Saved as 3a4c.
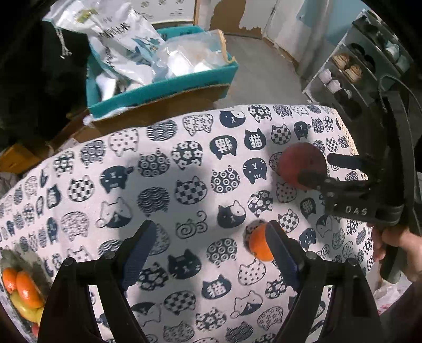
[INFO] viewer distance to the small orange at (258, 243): 0.170 m
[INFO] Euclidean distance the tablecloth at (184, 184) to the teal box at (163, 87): 0.212 m
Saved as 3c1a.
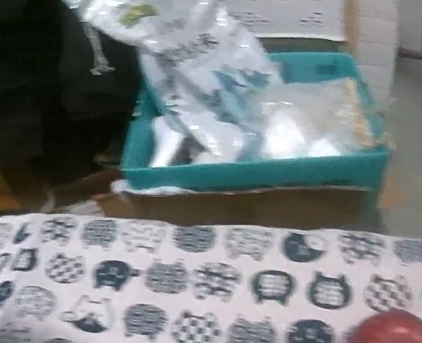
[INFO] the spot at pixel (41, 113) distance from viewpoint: 0.630 m
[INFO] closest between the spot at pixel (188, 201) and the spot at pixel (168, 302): The spot at pixel (168, 302)
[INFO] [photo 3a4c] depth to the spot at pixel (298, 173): 0.189 m
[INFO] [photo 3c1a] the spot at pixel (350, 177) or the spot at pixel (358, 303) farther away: The spot at pixel (350, 177)
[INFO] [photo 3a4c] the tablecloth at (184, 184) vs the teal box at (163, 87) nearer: The tablecloth
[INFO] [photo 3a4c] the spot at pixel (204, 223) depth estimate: 0.196 m
